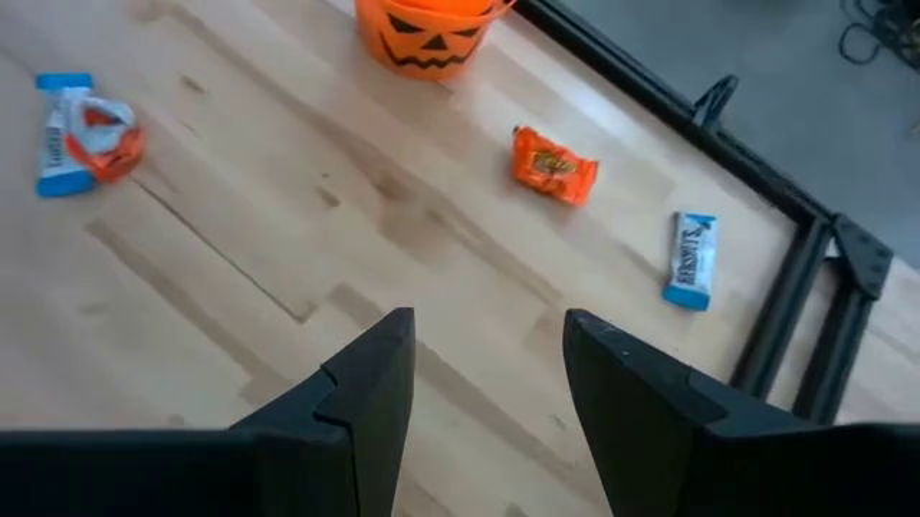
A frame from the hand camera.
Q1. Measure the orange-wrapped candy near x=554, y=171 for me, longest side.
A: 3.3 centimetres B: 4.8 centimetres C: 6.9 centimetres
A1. C

